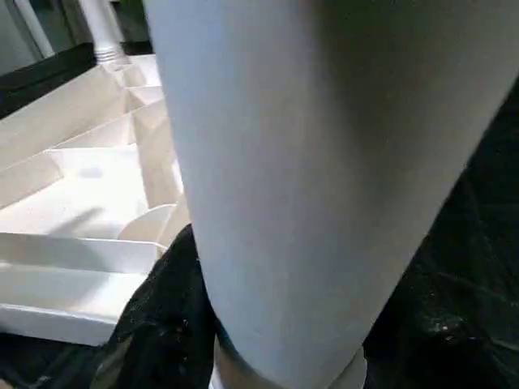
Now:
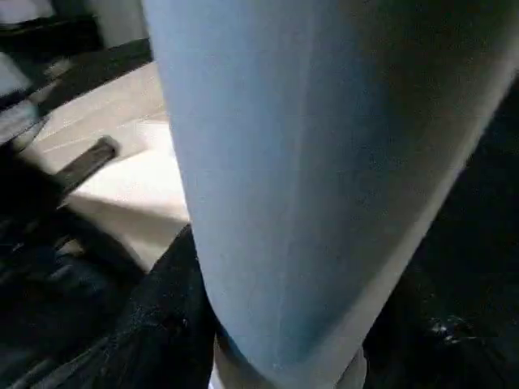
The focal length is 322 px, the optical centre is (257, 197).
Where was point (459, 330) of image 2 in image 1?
on the gripper
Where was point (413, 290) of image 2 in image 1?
on the gripper
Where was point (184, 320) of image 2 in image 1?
on the gripper
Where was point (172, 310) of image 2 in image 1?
on the gripper
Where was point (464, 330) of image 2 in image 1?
on the gripper
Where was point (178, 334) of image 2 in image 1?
on the gripper
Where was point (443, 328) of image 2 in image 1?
on the gripper
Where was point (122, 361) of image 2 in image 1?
on the gripper
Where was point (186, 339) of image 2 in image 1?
on the gripper
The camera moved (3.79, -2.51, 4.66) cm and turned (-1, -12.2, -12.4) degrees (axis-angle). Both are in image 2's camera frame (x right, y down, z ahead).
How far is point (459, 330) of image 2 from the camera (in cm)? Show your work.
Same point in image 1: it moves with the camera, so can't triangulate
Depth by eye: about 6.0 cm
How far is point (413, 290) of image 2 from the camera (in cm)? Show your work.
Same point in image 1: it moves with the camera, so can't triangulate
Depth by eye: about 7.0 cm
